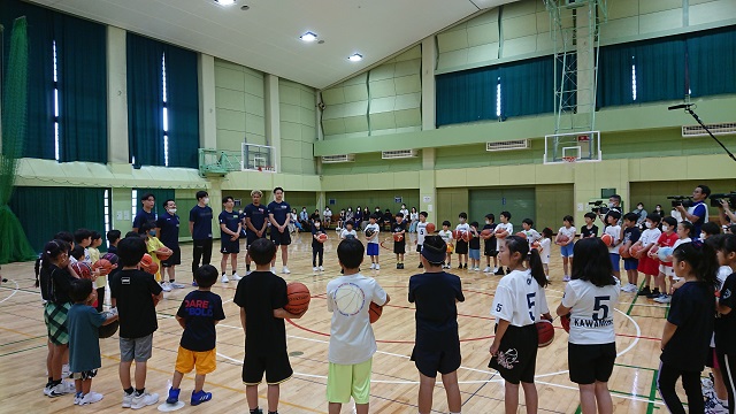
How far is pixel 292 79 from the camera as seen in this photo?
80.1 feet

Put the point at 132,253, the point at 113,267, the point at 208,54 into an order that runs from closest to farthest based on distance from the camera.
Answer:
the point at 132,253 < the point at 113,267 < the point at 208,54

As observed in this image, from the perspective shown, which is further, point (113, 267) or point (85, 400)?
point (113, 267)

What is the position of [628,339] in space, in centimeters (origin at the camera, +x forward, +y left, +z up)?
(532, -312, -159)

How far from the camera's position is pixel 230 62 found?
21469 millimetres

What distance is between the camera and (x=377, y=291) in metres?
3.00

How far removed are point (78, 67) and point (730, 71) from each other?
24.0 metres

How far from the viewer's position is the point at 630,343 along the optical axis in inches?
204

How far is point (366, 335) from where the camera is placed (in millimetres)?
2955

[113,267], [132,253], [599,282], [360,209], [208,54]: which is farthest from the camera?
[360,209]

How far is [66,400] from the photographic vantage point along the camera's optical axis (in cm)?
382

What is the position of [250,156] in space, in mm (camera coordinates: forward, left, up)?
(22156, 5886, 2498)

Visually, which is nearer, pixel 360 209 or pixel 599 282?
pixel 599 282

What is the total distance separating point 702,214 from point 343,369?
6.31m

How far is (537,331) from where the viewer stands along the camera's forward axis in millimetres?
2967

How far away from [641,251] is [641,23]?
48.7 ft

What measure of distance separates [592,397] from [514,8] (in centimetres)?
2099

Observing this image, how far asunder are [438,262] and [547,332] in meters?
0.88

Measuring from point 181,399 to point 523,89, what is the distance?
20.0m

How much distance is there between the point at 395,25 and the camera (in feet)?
65.6

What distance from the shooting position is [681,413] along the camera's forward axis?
2.82 m

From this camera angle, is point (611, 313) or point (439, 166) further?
point (439, 166)

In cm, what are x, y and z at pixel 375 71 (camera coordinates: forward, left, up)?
(2464, -42, 750)
